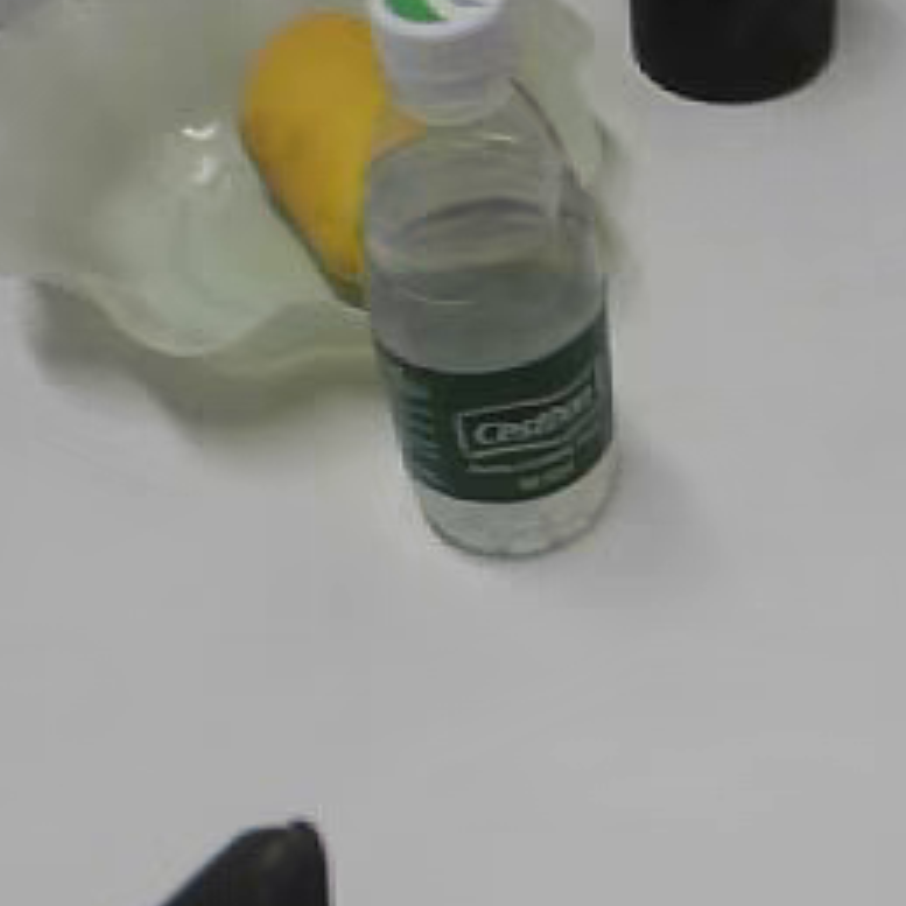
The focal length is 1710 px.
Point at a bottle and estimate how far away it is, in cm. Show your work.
Position in the image: (484, 281)
Endpoints: (366, 265), (592, 247)
Size in pixels = √((592 − 366)² + (265 − 247)²) = 227 px
Physical size ≈ 5.7 cm
Depth = focal length × physical size / size in pixels = 1710 × 5.7 / 227 = 42.9 cm
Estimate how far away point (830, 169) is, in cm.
61.0
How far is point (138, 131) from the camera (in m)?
0.614
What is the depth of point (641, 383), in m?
0.541
